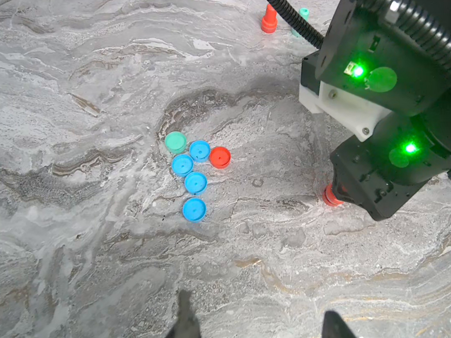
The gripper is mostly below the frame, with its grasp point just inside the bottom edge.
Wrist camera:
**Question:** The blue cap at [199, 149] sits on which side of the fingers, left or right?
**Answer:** Left

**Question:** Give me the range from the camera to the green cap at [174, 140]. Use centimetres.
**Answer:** About 35.3 cm

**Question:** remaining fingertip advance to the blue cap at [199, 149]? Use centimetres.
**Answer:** About 26.2 cm

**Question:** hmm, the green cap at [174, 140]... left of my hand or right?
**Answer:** Left

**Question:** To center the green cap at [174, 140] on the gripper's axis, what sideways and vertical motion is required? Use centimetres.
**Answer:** Left: 10.9 cm, down: 4.0 cm

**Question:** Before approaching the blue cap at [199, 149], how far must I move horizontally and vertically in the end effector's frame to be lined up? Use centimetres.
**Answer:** Left: 7.8 cm, down: 4.8 cm

